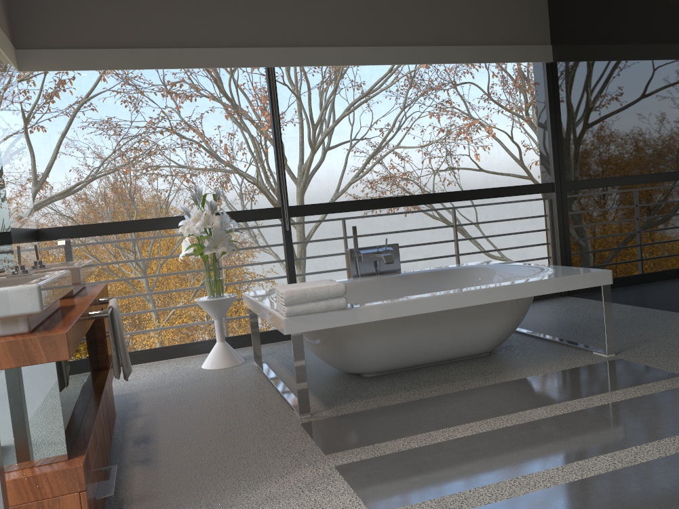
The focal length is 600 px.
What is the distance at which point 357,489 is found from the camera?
6.99 feet

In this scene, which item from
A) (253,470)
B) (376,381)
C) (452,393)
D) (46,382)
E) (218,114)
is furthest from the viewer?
(218,114)

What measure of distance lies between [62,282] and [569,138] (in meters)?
4.60

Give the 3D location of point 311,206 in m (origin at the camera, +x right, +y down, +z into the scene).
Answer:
(-0.23, -0.39, 4.90)

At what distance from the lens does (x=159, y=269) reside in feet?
121

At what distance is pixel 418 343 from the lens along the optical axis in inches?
136

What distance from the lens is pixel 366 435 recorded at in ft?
8.66

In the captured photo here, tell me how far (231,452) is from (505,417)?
3.99 feet

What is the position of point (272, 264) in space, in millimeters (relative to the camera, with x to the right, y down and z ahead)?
(-709, 108, 6355)

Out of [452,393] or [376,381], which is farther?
[376,381]

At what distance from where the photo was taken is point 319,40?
4.84m

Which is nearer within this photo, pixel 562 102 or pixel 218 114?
pixel 562 102

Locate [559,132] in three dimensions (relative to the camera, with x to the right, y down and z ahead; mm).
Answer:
(2027, -1126, 5534)

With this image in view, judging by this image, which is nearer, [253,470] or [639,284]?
[253,470]

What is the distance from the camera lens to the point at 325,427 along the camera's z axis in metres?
2.79

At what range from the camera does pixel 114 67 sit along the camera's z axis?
14.3 feet

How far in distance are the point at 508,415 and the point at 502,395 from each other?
0.29 m

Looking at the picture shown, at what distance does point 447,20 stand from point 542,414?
12.2 feet

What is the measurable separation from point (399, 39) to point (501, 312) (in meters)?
2.67

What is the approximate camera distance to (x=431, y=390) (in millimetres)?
3188

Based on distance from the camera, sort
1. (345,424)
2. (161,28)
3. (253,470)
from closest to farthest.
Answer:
(253,470) → (345,424) → (161,28)

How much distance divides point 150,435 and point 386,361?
52.4 inches

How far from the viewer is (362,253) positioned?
14.4ft
